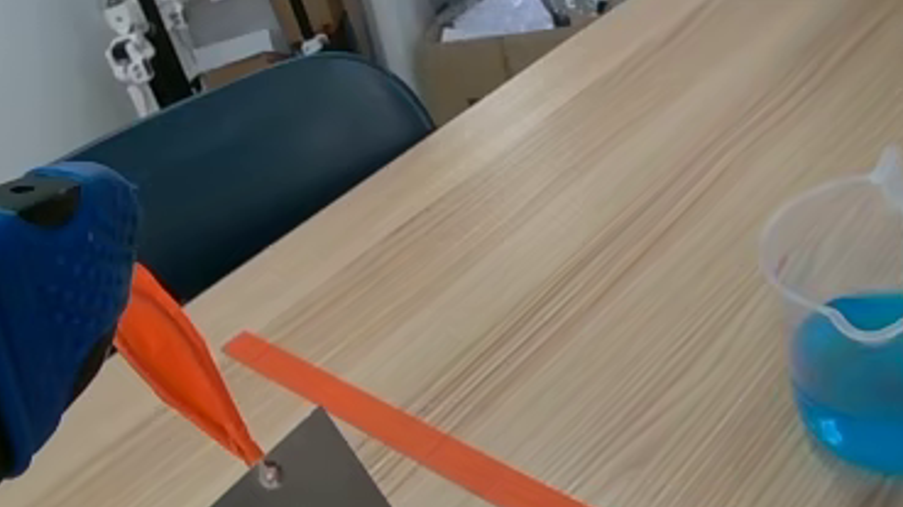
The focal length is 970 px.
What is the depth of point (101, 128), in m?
1.859
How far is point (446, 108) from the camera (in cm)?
242.8
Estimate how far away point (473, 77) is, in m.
2.357
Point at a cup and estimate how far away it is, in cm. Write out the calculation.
Position in the image: (874, 402)
Edge pixels: (855, 176), (888, 473)
Span in pixels = sqrt((888 - 855)^2 + (473 - 176)^2) = 299 px
Physical span ≈ 11.4 cm
Depth = focal length * physical span / span in pixels = 970 * 11.4 / 299 = 37.0 cm
